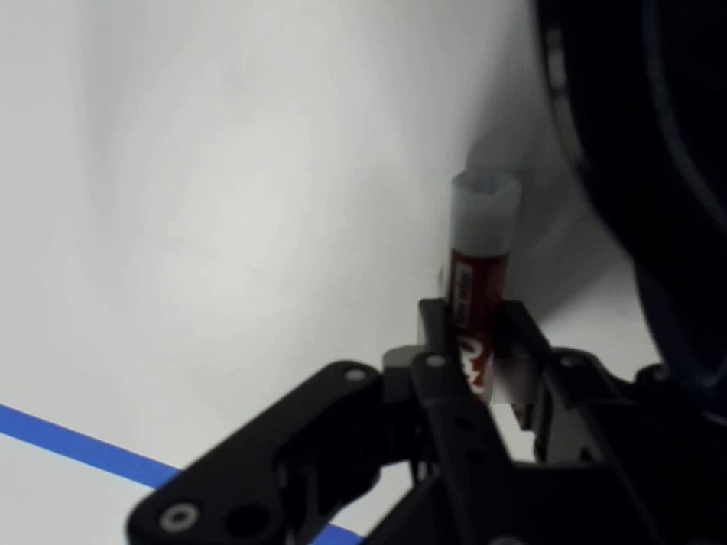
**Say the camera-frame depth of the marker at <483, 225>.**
147 mm

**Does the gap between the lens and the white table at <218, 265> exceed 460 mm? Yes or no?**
no

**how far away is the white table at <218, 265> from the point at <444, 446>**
122 mm

